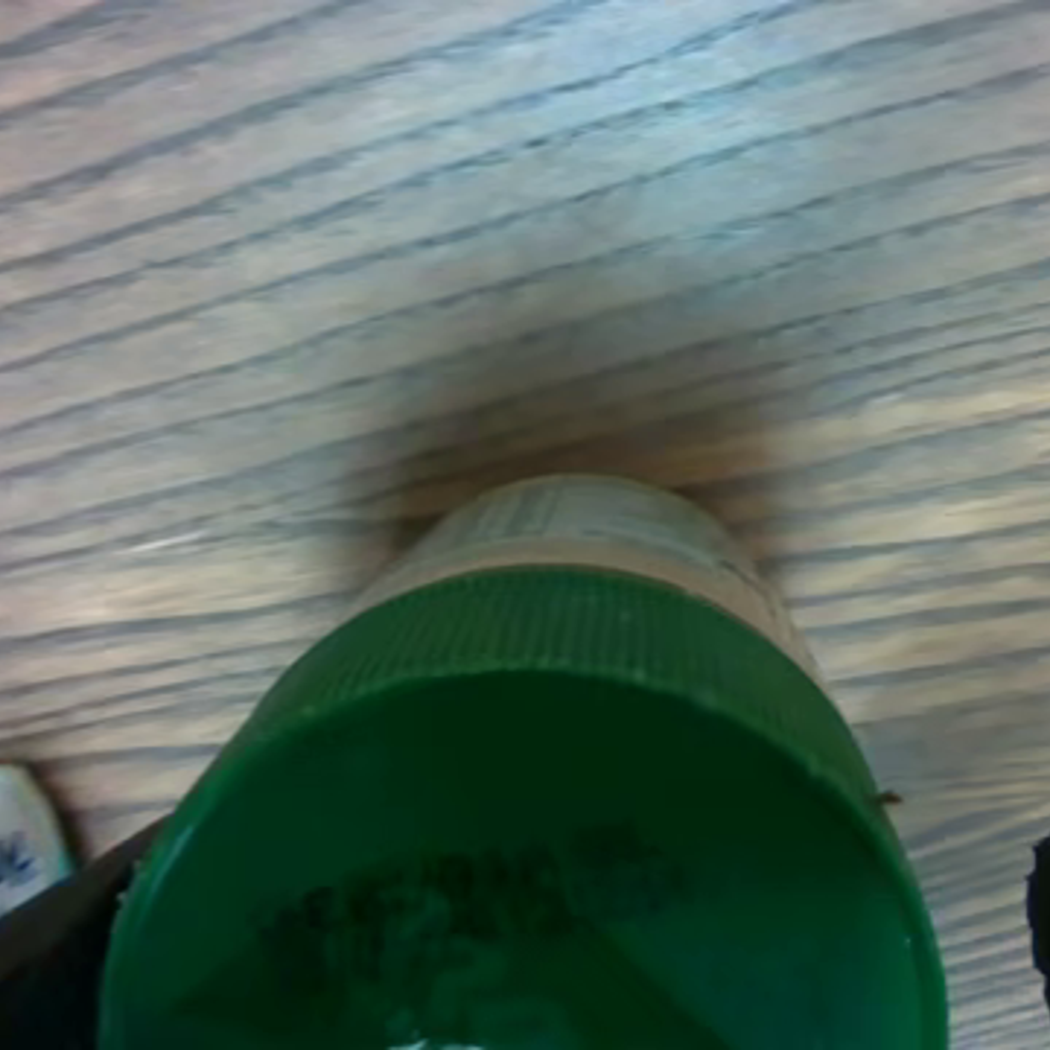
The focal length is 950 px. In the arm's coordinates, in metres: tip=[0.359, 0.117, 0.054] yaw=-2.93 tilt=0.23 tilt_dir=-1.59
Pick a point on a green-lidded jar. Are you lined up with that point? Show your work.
Green-lidded jar: pixel (532, 844)
Where the gripper would land: (637, 659)
Gap right in the image ≈ -0.009 m
Gap up in the image ≈ 0.019 m, after correcting for the viewing angle (in raw pixels, the point is below the landing spot)
Image right, in the arm's axes = (cos(yaw), sin(yaw)) = (cos(-2.93), sin(-2.93)) = (-0.978, -0.210)
Image up, in the arm's axes = (-sin(yaw), cos(yaw)) = (0.210, -0.978)
Move = gap right · image right + gap up · image up = -0.009 · (-0.978, -0.210) + 0.019 · (0.210, -0.978) = (0.013, -0.017) m
New position = tip + move = (0.359, 0.117) + (0.013, -0.017) = (0.372, 0.100) m
Distance to move = √(0.013² + (-0.017)²) = 0.021 m
Lined up (within 0.02 m)? 0.021 ≥ 0.02, so no
